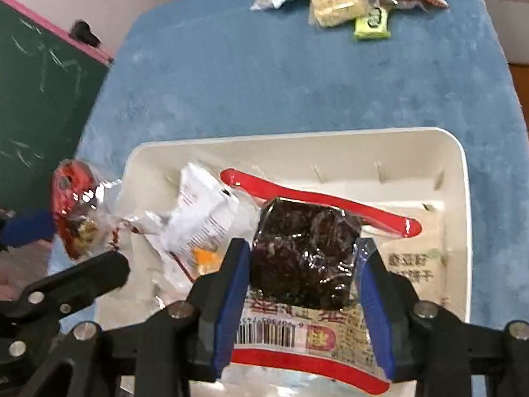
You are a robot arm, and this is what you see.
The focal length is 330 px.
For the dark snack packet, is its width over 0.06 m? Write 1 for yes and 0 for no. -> 0
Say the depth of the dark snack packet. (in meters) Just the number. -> 0.12
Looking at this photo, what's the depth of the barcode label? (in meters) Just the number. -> 0.12
